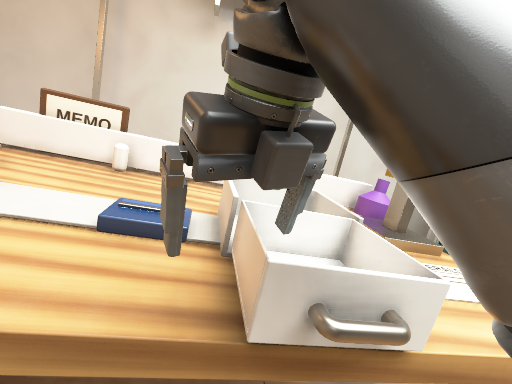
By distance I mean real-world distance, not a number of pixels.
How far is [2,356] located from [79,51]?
1987 millimetres

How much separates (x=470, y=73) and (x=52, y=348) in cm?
28.9

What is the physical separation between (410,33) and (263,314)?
7.74 inches

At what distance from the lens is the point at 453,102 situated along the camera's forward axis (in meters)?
0.08

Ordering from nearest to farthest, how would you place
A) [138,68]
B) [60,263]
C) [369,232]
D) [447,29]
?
[447,29] < [60,263] < [369,232] < [138,68]

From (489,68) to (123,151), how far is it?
0.73 m

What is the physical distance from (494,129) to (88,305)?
0.28m

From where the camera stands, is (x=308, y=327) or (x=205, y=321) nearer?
(x=308, y=327)

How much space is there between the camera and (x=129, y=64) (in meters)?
1.69

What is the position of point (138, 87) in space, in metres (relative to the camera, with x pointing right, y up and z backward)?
(-0.788, 0.701, -1.734)

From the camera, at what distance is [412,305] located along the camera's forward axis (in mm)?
230

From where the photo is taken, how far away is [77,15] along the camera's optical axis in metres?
1.58

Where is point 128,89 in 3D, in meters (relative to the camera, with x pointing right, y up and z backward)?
(-0.852, 0.685, -1.727)

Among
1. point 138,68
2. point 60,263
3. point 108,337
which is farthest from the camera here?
point 138,68

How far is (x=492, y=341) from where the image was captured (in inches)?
12.18

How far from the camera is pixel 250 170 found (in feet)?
0.61

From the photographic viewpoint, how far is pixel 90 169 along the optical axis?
2.133ft

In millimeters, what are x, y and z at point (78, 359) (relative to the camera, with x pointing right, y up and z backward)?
(-136, -129, -199)

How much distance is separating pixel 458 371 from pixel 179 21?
2044 millimetres

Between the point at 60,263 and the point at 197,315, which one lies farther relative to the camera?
the point at 60,263

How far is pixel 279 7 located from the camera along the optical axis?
0.436 ft

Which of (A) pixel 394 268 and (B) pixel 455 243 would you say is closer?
(B) pixel 455 243

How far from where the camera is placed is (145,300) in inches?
9.64
